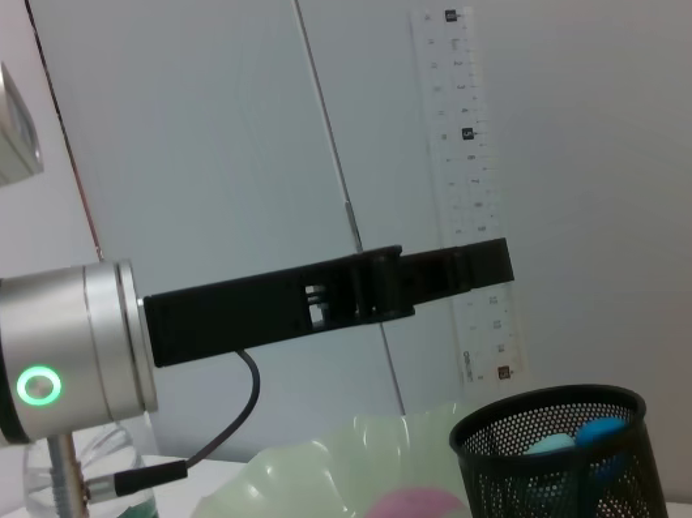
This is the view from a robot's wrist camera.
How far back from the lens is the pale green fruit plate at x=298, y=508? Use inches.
20.4

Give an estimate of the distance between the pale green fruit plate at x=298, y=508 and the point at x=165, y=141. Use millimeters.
357

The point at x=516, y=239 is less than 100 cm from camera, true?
yes

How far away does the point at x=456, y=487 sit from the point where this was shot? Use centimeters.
51.5

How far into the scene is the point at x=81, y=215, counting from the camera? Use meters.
0.850

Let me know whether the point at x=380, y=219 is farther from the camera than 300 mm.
yes

